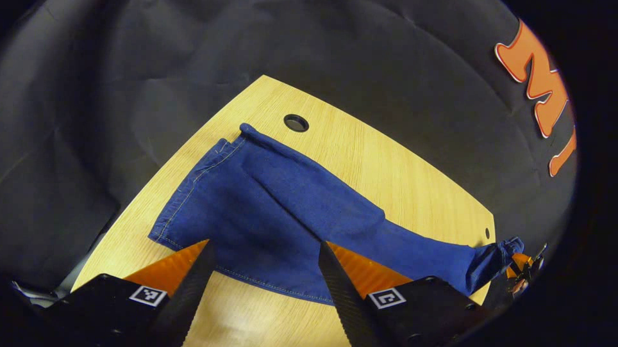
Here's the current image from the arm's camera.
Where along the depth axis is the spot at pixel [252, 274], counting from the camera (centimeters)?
Roughly 20.4 cm.
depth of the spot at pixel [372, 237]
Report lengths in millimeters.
312 mm.
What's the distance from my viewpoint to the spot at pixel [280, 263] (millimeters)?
About 229 mm.
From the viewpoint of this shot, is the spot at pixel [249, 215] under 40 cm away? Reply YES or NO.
YES
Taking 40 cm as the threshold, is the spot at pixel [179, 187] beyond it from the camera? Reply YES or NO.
NO
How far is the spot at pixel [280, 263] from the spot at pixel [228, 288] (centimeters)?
Best guess: 7.2 cm.
